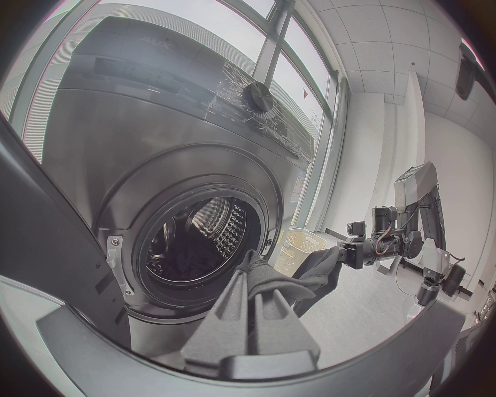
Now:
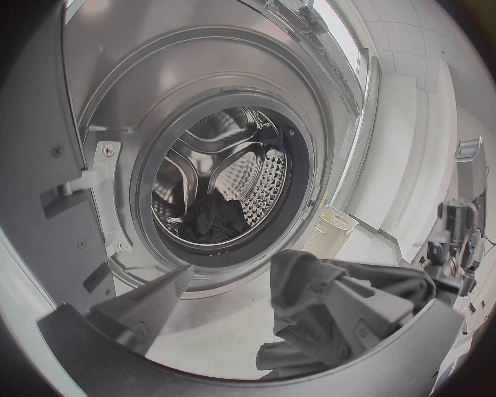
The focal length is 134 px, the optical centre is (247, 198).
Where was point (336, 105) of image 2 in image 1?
[282, 167]
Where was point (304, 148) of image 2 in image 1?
[253, 209]
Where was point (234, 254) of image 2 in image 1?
[208, 287]
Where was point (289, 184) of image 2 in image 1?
[248, 230]
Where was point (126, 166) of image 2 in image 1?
[127, 248]
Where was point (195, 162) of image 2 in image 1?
hidden
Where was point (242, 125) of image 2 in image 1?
hidden
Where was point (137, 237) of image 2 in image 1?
[138, 287]
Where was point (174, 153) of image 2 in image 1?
hidden
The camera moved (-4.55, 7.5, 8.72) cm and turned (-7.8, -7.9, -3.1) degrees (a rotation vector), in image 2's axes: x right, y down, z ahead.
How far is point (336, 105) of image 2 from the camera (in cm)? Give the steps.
Same point in image 1: (282, 167)
Lens distortion: too large to triangulate
Depth ≈ 20.3 cm
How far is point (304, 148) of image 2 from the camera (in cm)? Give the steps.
Same point in image 1: (253, 209)
Lens distortion: too large to triangulate
Depth ≈ 22.1 cm
